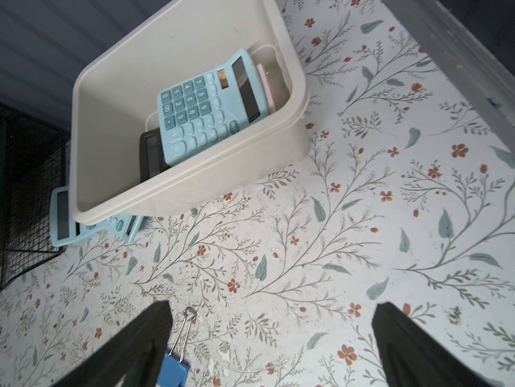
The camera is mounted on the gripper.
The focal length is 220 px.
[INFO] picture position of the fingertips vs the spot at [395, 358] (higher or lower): higher
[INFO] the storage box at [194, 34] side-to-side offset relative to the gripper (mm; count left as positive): +109
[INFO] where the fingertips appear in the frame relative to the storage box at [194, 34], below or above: below
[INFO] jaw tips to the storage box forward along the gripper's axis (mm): 282
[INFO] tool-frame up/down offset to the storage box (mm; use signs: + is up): +132
